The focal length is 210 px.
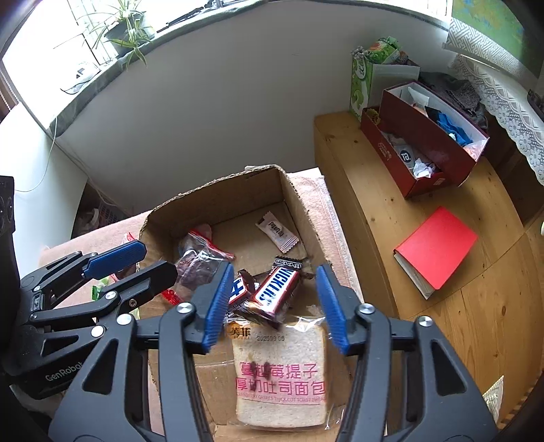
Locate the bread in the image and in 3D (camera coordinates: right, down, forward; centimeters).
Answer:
(282, 371), at (0.7, 12.2, 13.0)

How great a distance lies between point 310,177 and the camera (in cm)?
26.9

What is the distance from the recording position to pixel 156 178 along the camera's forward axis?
78.3cm

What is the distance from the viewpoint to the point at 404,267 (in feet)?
1.335

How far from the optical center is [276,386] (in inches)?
4.99

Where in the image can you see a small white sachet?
[277,231]

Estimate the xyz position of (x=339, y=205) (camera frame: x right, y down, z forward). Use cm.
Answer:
(22.1, -3.1, 67.4)

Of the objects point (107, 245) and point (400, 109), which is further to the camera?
point (400, 109)

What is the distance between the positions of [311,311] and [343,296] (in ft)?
0.391

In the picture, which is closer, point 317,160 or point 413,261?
point 413,261

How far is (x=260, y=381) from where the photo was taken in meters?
0.132

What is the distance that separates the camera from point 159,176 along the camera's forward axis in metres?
0.780

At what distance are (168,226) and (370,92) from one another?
2.086 feet

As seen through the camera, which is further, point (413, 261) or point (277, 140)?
point (277, 140)

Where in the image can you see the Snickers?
[277, 289]

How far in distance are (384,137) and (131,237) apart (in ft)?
2.030

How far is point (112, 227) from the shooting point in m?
0.294

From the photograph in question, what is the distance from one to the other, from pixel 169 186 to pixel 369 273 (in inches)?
33.27

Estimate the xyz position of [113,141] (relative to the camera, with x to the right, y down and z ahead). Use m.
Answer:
(-0.578, -0.263, 0.560)

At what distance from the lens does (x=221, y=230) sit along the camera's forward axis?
247 mm
